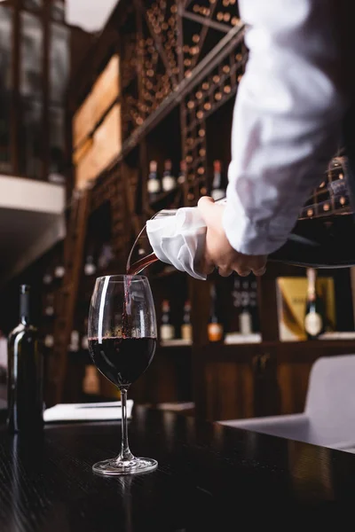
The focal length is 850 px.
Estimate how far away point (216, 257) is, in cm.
115.9
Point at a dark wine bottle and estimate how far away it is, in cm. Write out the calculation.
Location: (25, 371)
Opposite edges: (23, 285), (27, 432)
Size in the image = √((27 - 23)² + (432 - 285)²) = 147 px
Real size ≈ 26.6 cm
Distance from the camera = focal length · real size / size in the image = 850 · 26.6 / 147 = 153.8 cm
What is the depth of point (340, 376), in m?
2.143
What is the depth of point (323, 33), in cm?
103.1
